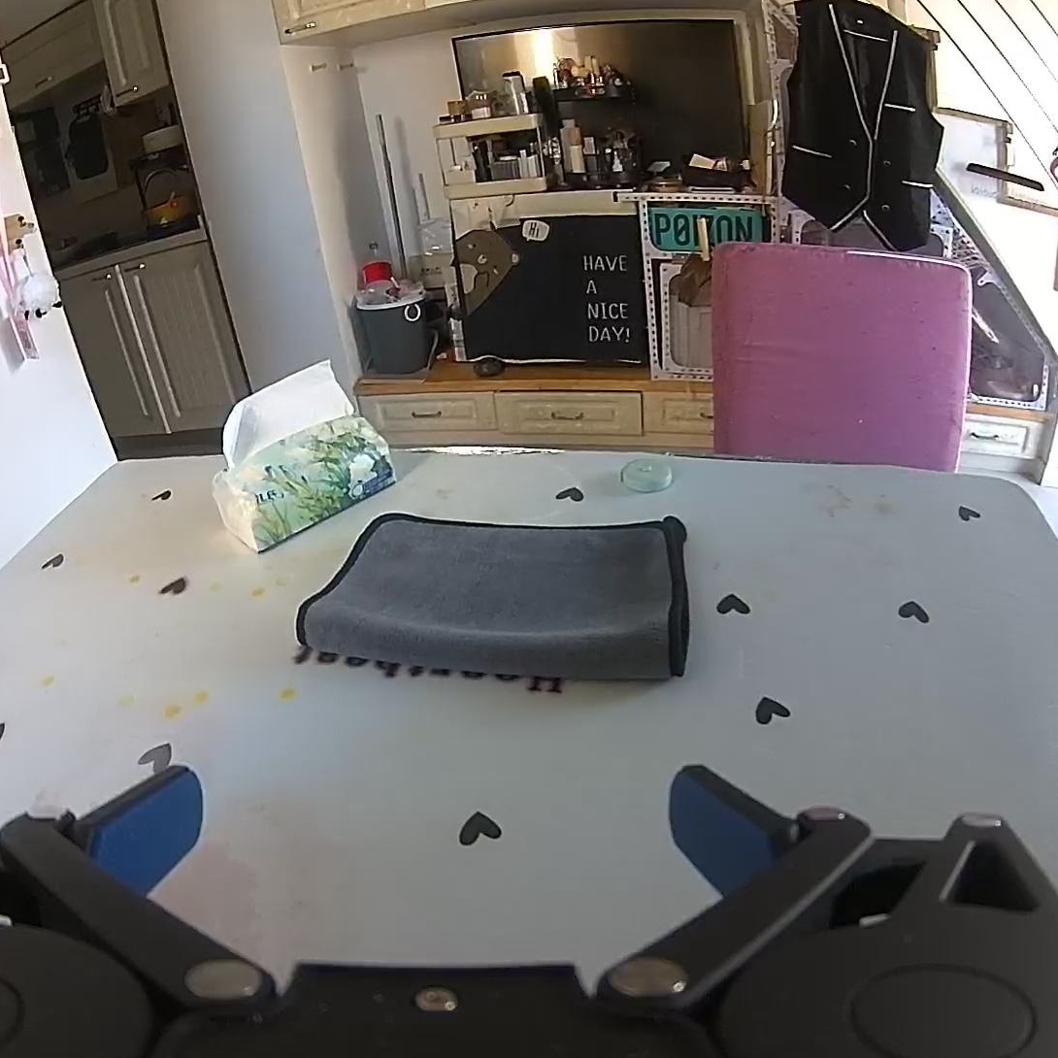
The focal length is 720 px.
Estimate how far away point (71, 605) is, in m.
0.69
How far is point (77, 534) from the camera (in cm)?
80.9
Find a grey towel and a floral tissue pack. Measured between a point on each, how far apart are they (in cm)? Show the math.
Grey towel: pixel (514, 600), depth ≈ 56.3 cm
Floral tissue pack: pixel (299, 451), depth ≈ 70.5 cm
Gap across the image ≈ 24.8 cm
Depth gap = 70.5 - 56.3 = 14.2 cm
Straight-line distance = sqrt(gap across the image^2 + depth gap^2) = sqrt(24.8^2 + 14.2^2) = 28.6 cm
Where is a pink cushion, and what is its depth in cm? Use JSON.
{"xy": [839, 350], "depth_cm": 160.8}
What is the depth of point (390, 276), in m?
2.34
